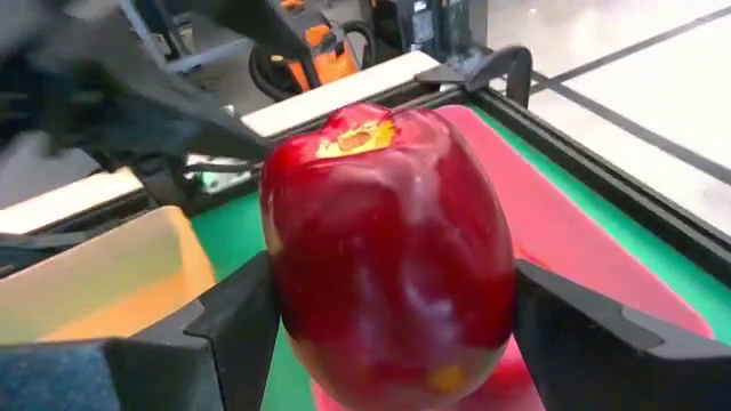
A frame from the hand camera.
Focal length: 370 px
(1) Looking at the wrist feed, should the fingers be moved up or down to point at the red apple? Reply in plain English.
Solution: Up, toward the red apple.
(2) How far do the fingertips need to slide left or right to match up with the red apple in millimeters? Reply in plain English.
Solution: Should be 7 mm to the left.
(3) How far away from the viewer does the red apple sit in millimeters? Reply in plain English.
Solution: Close to 76 mm.
